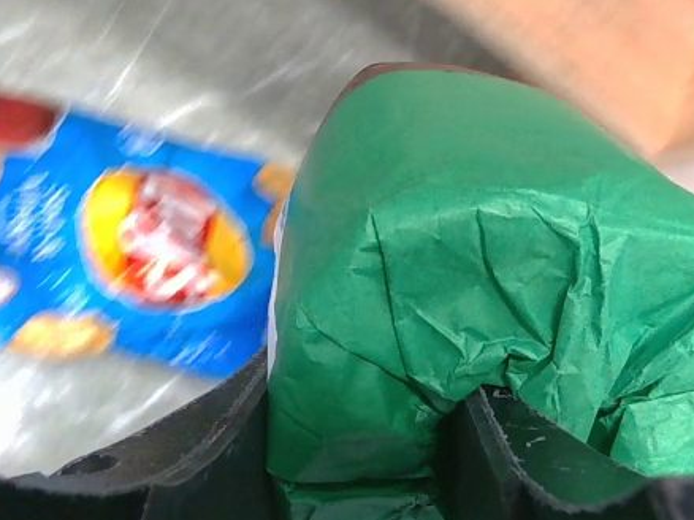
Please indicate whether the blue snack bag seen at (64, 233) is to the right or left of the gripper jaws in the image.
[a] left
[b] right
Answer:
[a] left
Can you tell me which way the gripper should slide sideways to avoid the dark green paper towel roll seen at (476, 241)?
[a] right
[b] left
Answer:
[b] left
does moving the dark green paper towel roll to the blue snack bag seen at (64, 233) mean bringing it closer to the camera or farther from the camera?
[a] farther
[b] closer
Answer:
[a] farther
